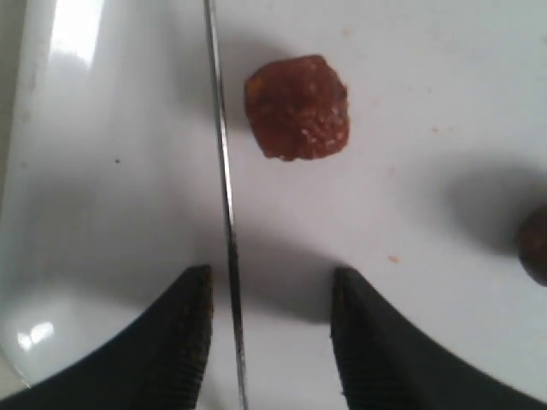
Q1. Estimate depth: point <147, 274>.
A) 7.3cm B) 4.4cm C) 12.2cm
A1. C

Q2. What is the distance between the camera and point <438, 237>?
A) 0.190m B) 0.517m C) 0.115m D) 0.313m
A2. C

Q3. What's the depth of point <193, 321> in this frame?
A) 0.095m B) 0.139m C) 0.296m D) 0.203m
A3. A

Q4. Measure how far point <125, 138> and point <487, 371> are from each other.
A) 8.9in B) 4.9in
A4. B

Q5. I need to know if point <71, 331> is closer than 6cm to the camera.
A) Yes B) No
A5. B

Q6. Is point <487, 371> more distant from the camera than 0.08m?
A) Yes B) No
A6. A

